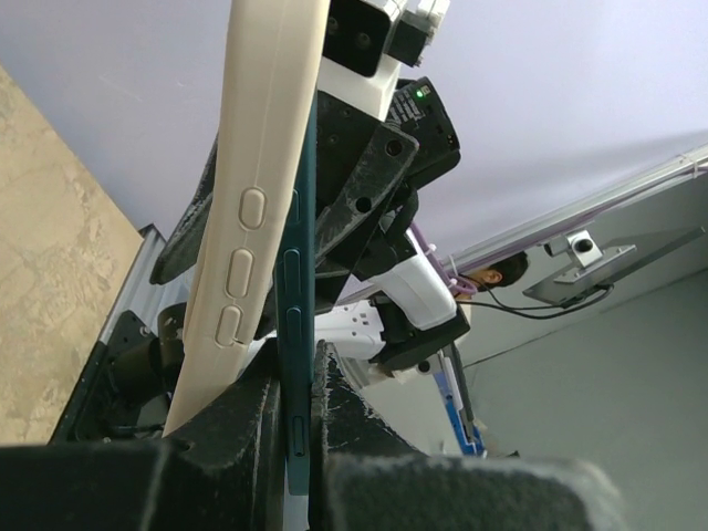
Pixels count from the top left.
Depth reading at the whitish phone case at 243,220?
A) 0.05 m
B) 0.14 m
C) 0.03 m
D) 0.08 m
Answer: D)
what is distance of pixel 561,393 to the camera
A) 1.75 m
B) 3.03 m
Answer: B)
How far away from the viewer does pixel 289,157 sit?
A) 0.04 m
B) 0.02 m
C) 0.08 m
Answer: C)
Is pixel 154,55 located more distant from the camera compared to pixel 538,225?
A) No
B) Yes
Answer: A)
